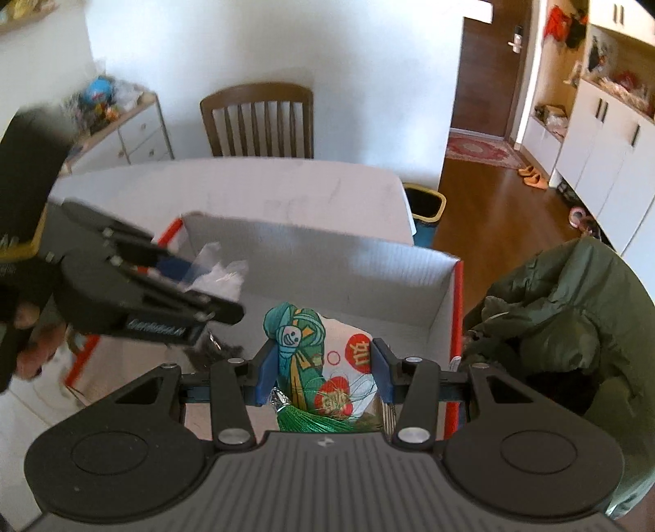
more distant: point <475, 72> or the yellow-rimmed bin @ <425, 208>	point <475, 72>
the dark green jacket @ <573, 315> vs the wooden chair @ <257, 121> nearer	dark green jacket
camera-to-point <219, 346> distance (cm)	28
